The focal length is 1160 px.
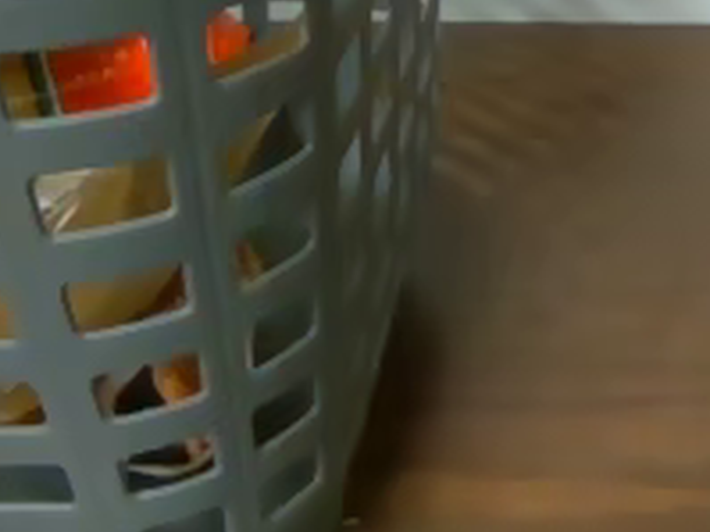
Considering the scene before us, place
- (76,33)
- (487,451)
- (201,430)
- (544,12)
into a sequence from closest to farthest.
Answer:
(76,33) < (201,430) < (487,451) < (544,12)

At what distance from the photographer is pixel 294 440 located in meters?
0.271

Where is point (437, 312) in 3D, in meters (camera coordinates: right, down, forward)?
(0.030, 0.016, 0.411)

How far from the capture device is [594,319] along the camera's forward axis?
395 mm

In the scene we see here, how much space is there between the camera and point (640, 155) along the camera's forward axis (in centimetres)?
48.4

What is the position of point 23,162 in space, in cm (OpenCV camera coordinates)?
(-5.1, -1.7, 20.0)

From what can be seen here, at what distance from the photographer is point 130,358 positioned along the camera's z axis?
9.13 inches

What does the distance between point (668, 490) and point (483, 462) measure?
56 millimetres

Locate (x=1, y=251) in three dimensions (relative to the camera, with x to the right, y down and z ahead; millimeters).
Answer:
(-57, -3, 213)

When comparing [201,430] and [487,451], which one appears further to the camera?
[487,451]

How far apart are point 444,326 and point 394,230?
66 mm

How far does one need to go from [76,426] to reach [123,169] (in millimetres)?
55

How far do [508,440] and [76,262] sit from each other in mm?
175

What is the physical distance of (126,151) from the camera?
20.2 centimetres

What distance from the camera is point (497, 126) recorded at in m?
0.516

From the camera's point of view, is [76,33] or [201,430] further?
[201,430]

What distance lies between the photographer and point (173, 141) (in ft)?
0.669

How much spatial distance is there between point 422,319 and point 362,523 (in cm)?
9.3

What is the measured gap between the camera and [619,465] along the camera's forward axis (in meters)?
0.337

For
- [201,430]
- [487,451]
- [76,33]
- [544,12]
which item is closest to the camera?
[76,33]

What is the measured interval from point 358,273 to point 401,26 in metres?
0.064

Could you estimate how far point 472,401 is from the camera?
369 millimetres
